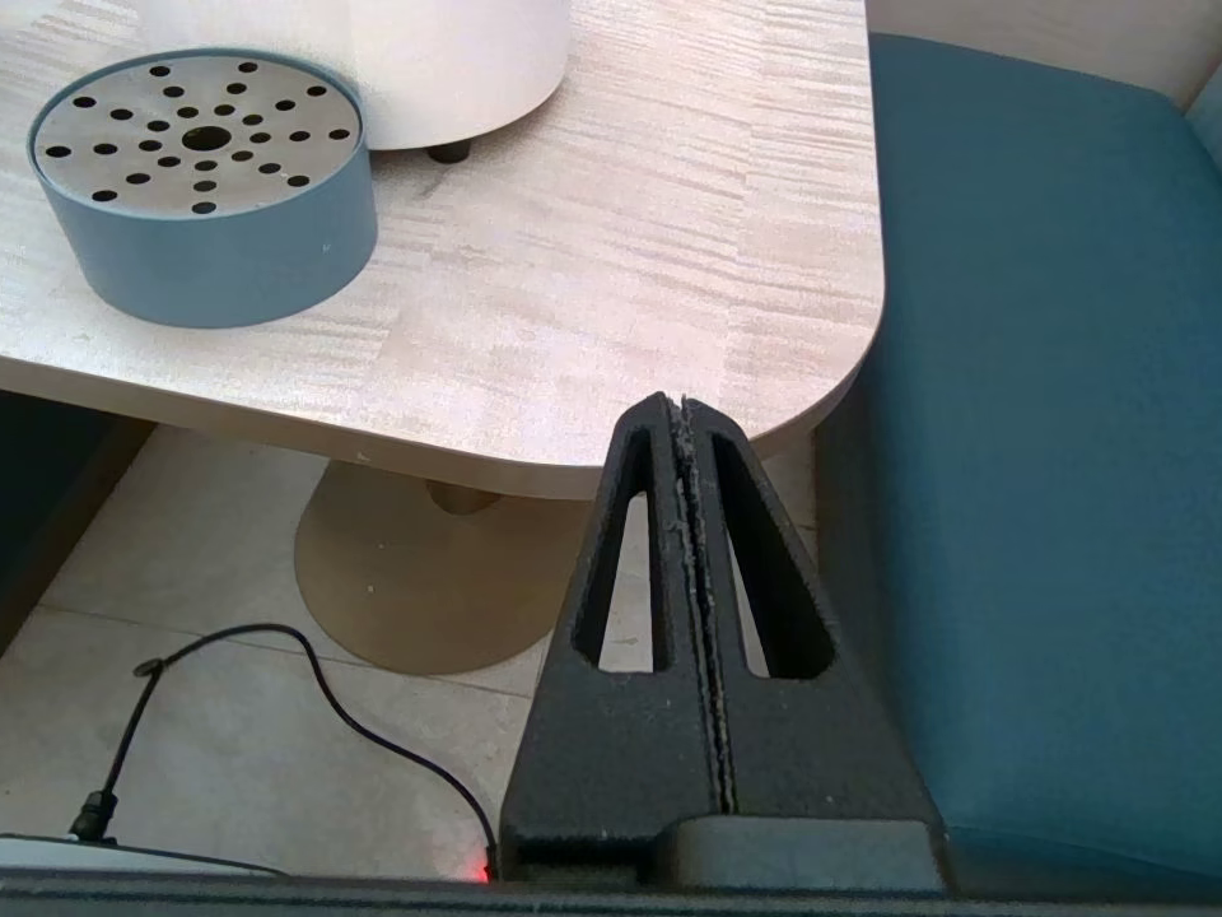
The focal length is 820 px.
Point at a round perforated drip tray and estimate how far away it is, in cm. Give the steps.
Pixel: (196, 135)
Endpoints: (33, 135), (358, 135)
Apparent span = 358 - 33 = 325 px
True span ≈ 11.8 cm
Depth = focal length × true span / apparent span = 820 × 11.8 / 325 = 29.8 cm
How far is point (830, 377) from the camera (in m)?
0.326
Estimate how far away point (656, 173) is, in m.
0.406
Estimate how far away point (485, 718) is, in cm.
93.5
